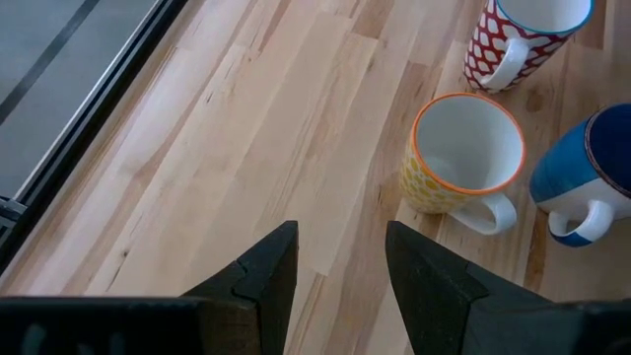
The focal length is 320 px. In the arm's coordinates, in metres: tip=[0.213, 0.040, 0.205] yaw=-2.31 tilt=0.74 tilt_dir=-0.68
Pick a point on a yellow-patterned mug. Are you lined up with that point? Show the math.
Yellow-patterned mug: at (465, 152)
Going straight down, the gripper lands at: (342, 285)
Offset right in the image ≈ 0.122 m
Offset up in the image ≈ 0.118 m
Image right, in the arm's axes = (cos(yaw), sin(yaw)) = (cos(-2.31), sin(-2.31)) = (-0.674, -0.739)
Image up, in the arm's axes = (-sin(yaw), cos(yaw)) = (0.739, -0.674)
Move = offset right × image right + offset up × image up = 0.122 × (-0.674, -0.739) + 0.118 × (0.739, -0.674) = (0.005, -0.170) m
New position = tip + move = (0.213, 0.040) + (0.005, -0.170) = (0.218, -0.130) m
Distance to move = √(0.005² + (-0.170)²) = 0.170 m
Lined up (within 0.02 m)? 0.170 ≥ 0.02, so no
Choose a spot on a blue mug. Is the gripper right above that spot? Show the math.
Blue mug: at (582, 176)
Going straight down, the gripper lands at: (342, 285)
Offset right in the image ≈ 0.192 m
Offset up in the image ≈ 0.075 m
Image right, in the arm's axes = (cos(yaw), sin(yaw)) = (cos(-2.31), sin(-2.31)) = (-0.674, -0.739)
Image up, in the arm's axes = (-sin(yaw), cos(yaw)) = (0.739, -0.674)
Move = offset right × image right + offset up × image up = 0.192 × (-0.674, -0.739) + 0.075 × (0.739, -0.674) = (-0.074, -0.192) m
New position = tip + move = (0.213, 0.040) + (-0.074, -0.192) = (0.139, -0.152) m
Distance to move = √((-0.074)² + (-0.192)²) = 0.206 m
Lined up (within 0.02 m)? 0.206 ≥ 0.02, so no
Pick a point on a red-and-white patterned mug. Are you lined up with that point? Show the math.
Red-and-white patterned mug: at (525, 29)
Going straight down, the gripper lands at: (342, 285)
Offset right in the image ≈ 0.163 m
Offset up in the image ≈ 0.200 m
Image right, in the arm's axes = (cos(yaw), sin(yaw)) = (cos(-2.31), sin(-2.31)) = (-0.674, -0.739)
Image up, in the arm's axes = (-sin(yaw), cos(yaw)) = (0.739, -0.674)
Move = offset right × image right + offset up × image up = 0.163 × (-0.674, -0.739) + 0.200 × (0.739, -0.674) = (0.038, -0.255) m
New position = tip + move = (0.213, 0.040) + (0.038, -0.255) = (0.251, -0.215) m
Distance to move = √(0.038² + (-0.255)²) = 0.258 m
Lined up (within 0.02 m)? 0.258 ≥ 0.02, so no
